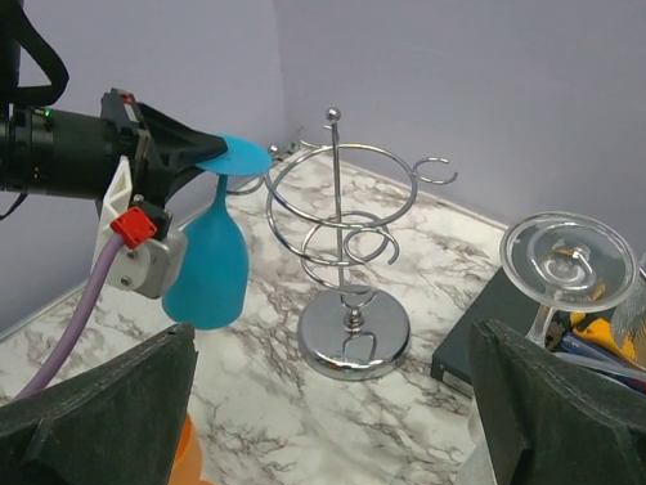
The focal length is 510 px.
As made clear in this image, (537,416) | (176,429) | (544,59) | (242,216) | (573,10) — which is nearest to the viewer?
(537,416)

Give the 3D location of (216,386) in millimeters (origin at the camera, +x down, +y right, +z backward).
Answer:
(174, -128, -607)

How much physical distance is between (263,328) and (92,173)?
0.38m

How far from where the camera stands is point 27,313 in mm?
750

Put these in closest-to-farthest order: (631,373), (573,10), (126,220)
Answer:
(126,220), (631,373), (573,10)

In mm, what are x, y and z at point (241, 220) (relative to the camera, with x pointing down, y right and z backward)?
(-35, -134, -846)

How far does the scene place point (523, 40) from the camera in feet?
2.12

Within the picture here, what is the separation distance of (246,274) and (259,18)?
549 mm

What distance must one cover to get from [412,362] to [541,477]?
53.8 cm

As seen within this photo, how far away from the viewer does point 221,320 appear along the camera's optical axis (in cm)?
50.6

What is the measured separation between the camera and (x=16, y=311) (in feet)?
2.42

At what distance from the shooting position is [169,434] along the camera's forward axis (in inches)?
4.99

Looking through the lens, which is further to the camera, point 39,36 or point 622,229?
point 622,229

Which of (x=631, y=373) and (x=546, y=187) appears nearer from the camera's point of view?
(x=631, y=373)

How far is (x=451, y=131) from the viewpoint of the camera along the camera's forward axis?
0.79 metres

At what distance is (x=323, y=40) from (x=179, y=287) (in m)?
0.55

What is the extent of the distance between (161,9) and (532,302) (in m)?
0.65

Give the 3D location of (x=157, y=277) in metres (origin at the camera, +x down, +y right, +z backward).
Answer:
(0.021, -0.097, -0.302)

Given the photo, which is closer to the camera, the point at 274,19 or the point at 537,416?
the point at 537,416

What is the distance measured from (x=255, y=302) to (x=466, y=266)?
31.2 cm

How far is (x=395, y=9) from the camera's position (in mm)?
744

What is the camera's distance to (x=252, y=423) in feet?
1.86

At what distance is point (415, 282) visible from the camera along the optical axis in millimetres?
719
